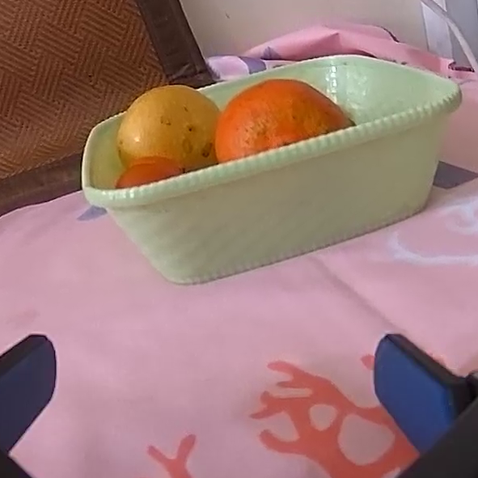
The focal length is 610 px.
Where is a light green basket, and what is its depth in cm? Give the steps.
Location: (218, 220)
Edges: (109, 213), (449, 113)
Apparent size = √((449 − 109)² + (213 − 113)²) = 354 px
Real size ≈ 14.6 cm
Distance = focal length × real size / apparent size = 610 × 14.6 / 354 = 25.2 cm
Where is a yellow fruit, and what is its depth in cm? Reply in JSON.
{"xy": [169, 121], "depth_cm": 32.8}
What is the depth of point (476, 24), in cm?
55.1
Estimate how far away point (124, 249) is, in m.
0.316
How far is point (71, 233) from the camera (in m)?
0.356
